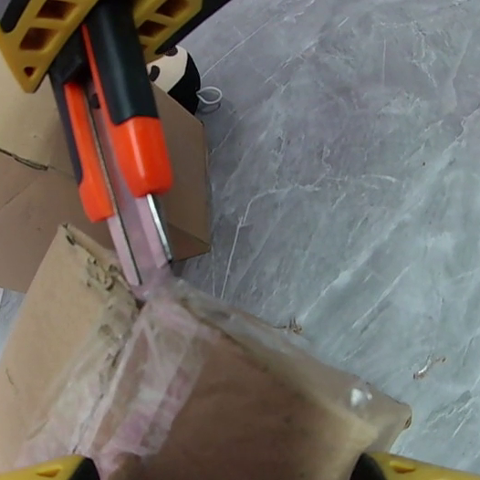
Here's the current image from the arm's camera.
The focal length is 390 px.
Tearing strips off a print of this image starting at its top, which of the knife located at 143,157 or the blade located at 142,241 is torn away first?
The knife.

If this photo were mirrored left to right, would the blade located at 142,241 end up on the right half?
Yes.

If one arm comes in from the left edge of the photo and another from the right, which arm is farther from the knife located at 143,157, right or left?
Right.

